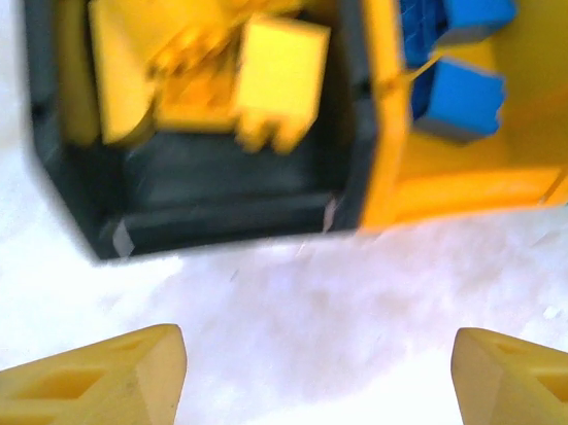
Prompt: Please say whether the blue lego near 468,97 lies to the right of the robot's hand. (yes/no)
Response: yes

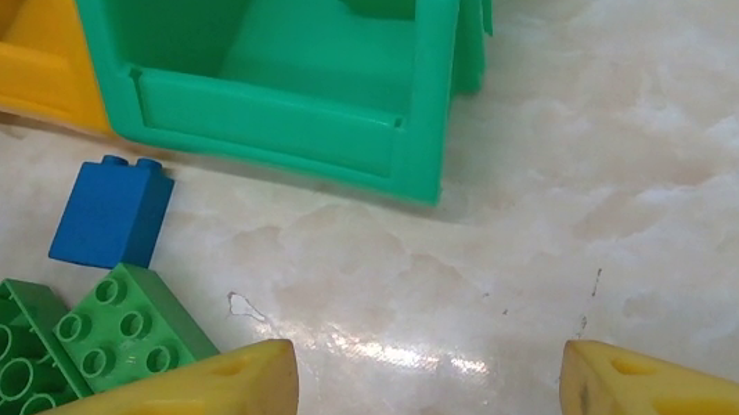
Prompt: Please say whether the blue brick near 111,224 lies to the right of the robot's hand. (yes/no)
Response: no

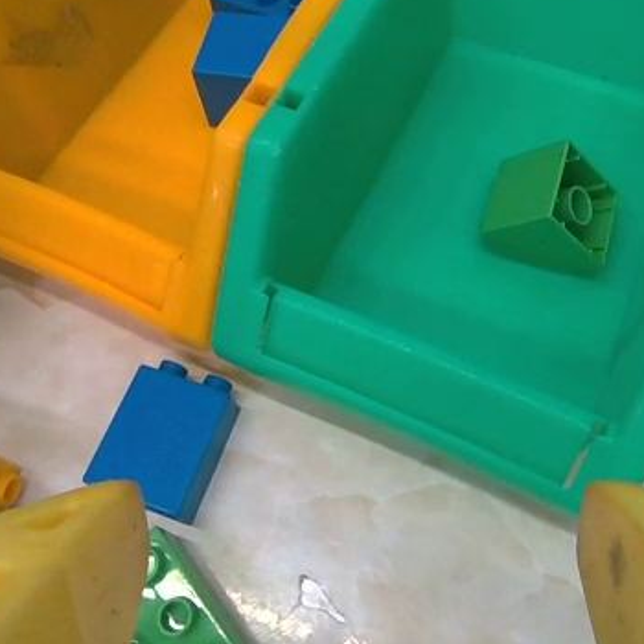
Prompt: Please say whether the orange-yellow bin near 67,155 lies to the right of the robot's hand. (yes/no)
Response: no

